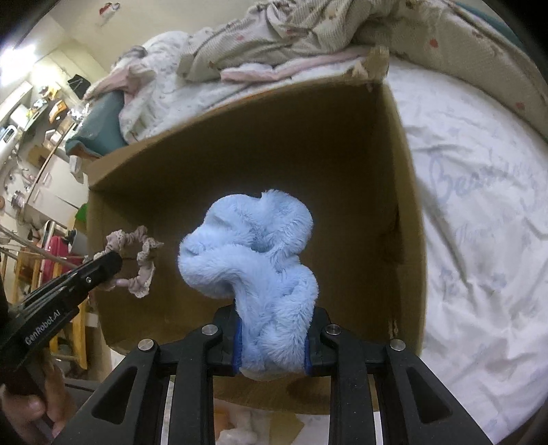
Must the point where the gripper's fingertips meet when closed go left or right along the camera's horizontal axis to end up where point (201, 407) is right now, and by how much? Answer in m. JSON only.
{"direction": "left", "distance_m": 0.021}

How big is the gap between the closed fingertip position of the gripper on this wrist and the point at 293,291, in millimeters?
40

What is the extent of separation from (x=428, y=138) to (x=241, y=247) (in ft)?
0.905

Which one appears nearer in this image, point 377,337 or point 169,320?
point 377,337

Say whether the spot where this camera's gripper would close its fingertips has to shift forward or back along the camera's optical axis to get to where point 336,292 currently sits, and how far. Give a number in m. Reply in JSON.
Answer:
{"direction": "forward", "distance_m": 0.051}

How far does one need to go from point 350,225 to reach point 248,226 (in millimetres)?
108

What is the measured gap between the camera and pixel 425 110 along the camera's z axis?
21.7 cm

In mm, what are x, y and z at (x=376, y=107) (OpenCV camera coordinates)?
(62, -77, 96)

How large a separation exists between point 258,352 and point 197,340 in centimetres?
2.7

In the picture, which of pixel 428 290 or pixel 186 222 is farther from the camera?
pixel 186 222

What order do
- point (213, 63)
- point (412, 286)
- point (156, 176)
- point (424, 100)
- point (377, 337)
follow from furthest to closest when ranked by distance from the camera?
point (213, 63), point (424, 100), point (156, 176), point (377, 337), point (412, 286)

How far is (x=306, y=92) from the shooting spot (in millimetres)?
93

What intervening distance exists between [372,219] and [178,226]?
0.711 feet

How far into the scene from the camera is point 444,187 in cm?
17.6

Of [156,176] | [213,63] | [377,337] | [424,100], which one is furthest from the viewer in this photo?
[213,63]

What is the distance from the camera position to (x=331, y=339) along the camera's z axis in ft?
0.239

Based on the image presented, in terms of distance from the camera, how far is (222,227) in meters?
0.107

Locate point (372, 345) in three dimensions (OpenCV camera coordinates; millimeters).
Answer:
(41, 44, 71)

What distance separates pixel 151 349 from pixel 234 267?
0.052 meters

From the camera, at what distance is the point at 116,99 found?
1.340 feet

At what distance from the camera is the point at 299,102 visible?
10.1 centimetres

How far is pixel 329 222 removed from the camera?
0.185 metres

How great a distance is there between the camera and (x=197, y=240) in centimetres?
10.5

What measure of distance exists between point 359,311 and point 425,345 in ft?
0.267

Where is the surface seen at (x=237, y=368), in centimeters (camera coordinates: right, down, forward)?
(-1.3, 5.0, 6.9)

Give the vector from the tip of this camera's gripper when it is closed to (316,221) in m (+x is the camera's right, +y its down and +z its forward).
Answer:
(0.039, -0.050, 0.059)

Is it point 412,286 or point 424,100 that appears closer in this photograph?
point 412,286
